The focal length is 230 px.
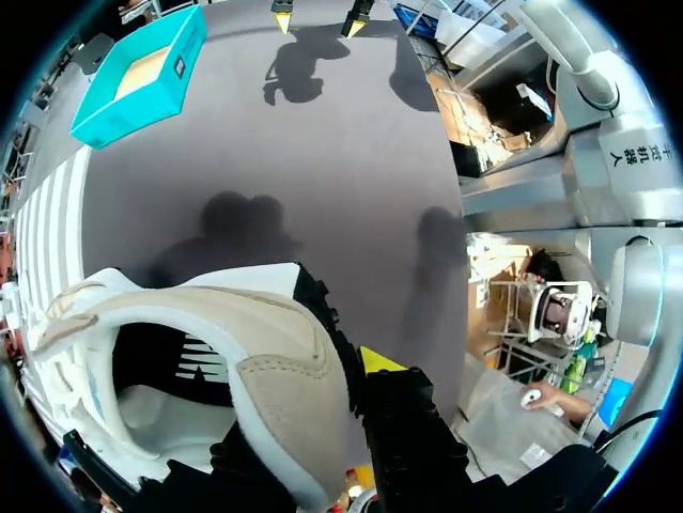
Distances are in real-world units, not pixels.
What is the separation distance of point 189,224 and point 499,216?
90.5cm

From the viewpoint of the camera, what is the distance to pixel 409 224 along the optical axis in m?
0.46

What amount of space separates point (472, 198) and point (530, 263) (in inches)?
63.19

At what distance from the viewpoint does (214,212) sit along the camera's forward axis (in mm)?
368

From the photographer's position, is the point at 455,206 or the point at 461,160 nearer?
the point at 455,206

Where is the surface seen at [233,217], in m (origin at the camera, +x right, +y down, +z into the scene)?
(-0.198, -0.072, 0.378)

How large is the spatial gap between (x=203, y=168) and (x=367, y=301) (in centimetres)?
42.2

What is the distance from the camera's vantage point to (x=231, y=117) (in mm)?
367

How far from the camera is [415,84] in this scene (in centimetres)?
46.1

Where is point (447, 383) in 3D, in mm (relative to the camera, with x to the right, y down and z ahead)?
(292, 346, 502)

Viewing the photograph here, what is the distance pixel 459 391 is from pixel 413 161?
644mm

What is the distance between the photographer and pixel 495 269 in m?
1.48

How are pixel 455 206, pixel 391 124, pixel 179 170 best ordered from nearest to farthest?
pixel 179 170 < pixel 391 124 < pixel 455 206

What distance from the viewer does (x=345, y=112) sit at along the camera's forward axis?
421 mm

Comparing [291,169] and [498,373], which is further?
[498,373]

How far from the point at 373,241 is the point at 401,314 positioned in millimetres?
168

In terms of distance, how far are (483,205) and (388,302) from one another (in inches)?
22.50

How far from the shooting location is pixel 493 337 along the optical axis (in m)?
1.51

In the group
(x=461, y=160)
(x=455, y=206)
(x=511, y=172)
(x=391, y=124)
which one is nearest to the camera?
(x=391, y=124)

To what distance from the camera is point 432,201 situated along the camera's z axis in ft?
1.54

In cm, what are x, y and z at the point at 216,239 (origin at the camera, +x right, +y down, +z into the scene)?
(-23.0, -3.2, 37.1)

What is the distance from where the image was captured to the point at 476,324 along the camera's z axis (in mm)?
1449

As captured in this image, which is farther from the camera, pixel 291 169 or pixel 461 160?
pixel 461 160
